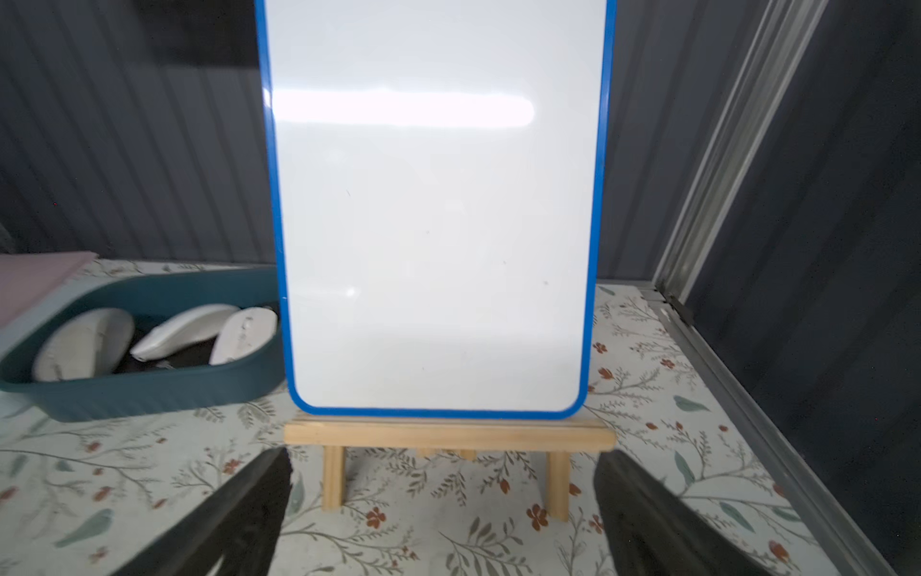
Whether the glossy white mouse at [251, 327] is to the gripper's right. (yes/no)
No

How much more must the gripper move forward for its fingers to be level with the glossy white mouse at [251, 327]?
Estimated 0.233 meters.

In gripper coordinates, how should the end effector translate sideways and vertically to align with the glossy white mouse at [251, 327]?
It's 0.217 meters to the left and 0.112 meters down.

